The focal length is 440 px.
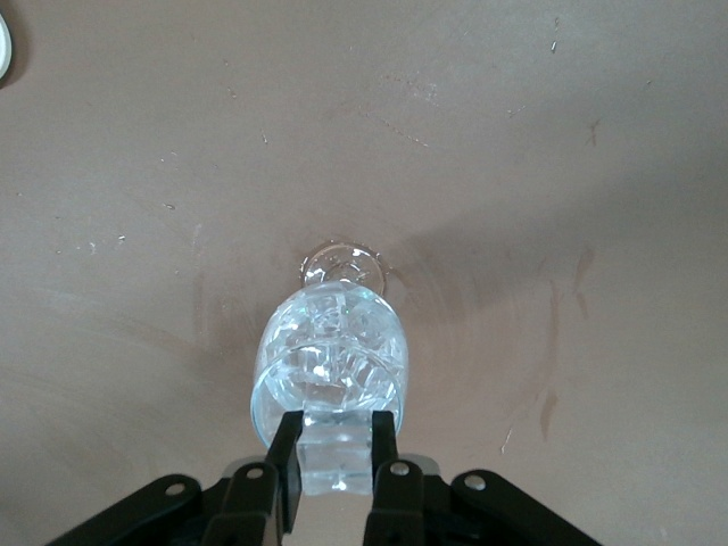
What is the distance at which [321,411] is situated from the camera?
16.7 cm

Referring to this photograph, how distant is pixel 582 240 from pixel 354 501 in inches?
12.67

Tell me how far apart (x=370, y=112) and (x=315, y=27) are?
7.2 centimetres

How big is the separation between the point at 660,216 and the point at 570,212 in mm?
75

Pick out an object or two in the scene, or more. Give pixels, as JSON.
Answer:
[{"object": "glass", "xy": [331, 358]}]

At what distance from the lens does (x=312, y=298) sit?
184 millimetres

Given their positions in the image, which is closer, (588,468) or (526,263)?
(526,263)

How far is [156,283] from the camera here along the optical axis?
37.1 cm

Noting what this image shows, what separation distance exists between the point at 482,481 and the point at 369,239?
269mm

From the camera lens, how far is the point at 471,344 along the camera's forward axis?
386 millimetres

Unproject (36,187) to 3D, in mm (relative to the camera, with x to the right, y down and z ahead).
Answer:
(-265, -71, 351)

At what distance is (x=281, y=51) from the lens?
32.7 centimetres

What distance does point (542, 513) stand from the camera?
3.82 inches

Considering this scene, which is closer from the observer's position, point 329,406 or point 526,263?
point 329,406

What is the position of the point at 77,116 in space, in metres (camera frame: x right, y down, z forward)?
(-0.224, -0.123, 0.338)

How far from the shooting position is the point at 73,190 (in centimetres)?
35.2

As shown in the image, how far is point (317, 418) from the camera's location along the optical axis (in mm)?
160

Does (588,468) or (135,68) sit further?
(588,468)
